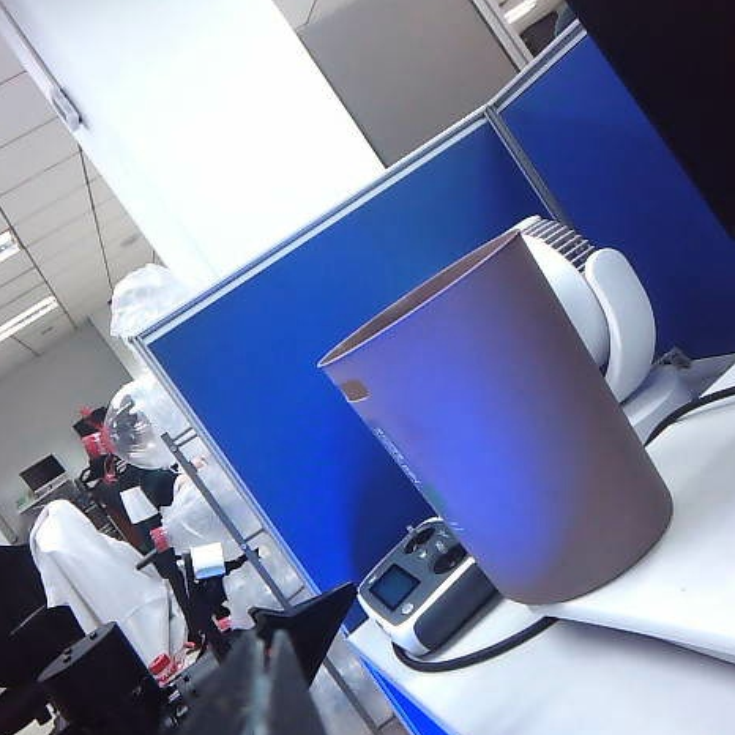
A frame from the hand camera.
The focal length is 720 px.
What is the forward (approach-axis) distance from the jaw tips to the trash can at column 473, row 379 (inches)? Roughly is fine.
15 inches
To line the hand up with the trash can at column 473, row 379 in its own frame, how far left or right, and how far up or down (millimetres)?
Right: 104 millimetres and down: 197 millimetres
